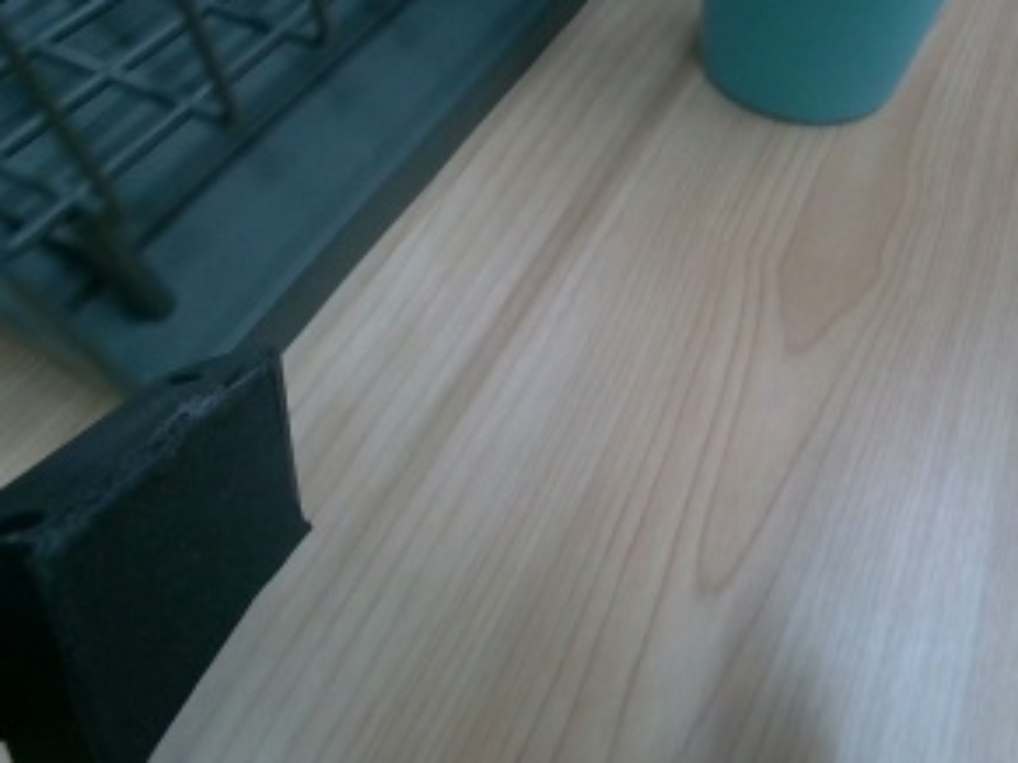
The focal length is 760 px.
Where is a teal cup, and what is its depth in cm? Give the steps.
Position in the image: (823, 1)
Edge pixels: (701, 28), (928, 28)
Span in the image = 928 − 701 = 227 px
True span ≈ 5.8 cm
Distance = focal length × true span ÷ span in the image = 760 × 5.8 ÷ 227 = 19.4 cm
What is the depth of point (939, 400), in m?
0.164
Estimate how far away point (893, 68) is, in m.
0.201
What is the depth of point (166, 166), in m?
0.151
